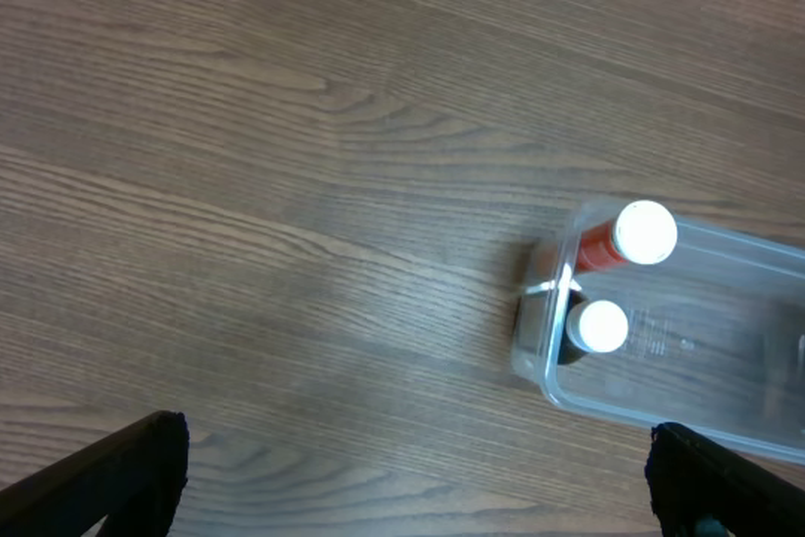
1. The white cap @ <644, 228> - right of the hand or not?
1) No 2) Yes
2)
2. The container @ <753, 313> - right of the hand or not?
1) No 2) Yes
2)
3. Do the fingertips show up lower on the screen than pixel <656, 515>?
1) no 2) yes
1)
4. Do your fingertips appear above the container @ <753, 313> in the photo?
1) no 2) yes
1)
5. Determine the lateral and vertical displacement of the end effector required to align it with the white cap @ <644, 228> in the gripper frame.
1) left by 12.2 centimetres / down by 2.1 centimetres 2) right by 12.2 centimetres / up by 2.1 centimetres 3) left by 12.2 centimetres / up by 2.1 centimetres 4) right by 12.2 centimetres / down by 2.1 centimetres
4)
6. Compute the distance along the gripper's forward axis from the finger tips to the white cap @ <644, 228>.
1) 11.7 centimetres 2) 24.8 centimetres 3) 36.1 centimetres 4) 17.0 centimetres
4)
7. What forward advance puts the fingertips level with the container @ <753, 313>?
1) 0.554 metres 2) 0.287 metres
2)
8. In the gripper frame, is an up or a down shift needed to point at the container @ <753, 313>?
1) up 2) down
2)
